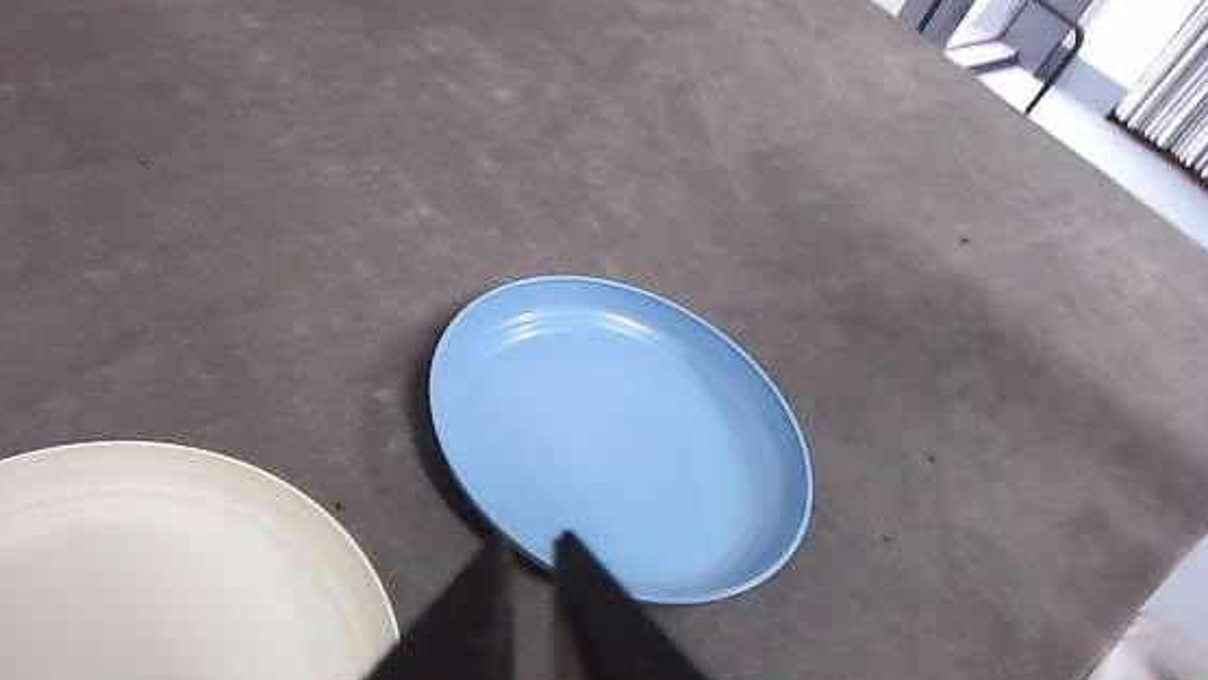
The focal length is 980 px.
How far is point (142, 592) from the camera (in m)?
0.379
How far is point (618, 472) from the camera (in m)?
0.490
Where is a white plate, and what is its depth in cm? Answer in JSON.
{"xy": [81, 635], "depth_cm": 36.2}
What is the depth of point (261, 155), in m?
0.582
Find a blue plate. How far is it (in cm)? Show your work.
Pixel: (598, 413)
Opposite edges: (430, 370), (812, 503)
Size in the image = √((812 - 430)² + (503 - 370)²) = 404 px
Actual size ≈ 19.8 cm
Depth = focal length · actual size / size in the image = 980 · 19.8 / 404 = 48.0 cm
